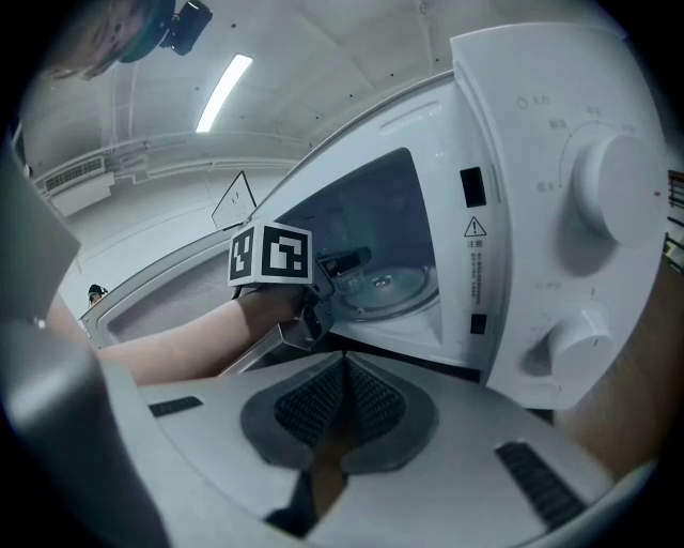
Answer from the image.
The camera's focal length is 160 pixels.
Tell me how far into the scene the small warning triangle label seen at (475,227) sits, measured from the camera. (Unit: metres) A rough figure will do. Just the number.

0.08

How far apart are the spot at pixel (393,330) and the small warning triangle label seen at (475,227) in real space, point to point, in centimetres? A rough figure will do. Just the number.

15

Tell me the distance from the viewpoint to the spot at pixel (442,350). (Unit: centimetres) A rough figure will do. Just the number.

14

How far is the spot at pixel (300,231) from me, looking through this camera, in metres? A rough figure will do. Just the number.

0.16

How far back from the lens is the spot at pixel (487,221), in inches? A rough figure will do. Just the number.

3

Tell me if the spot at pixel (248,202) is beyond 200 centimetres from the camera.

No.

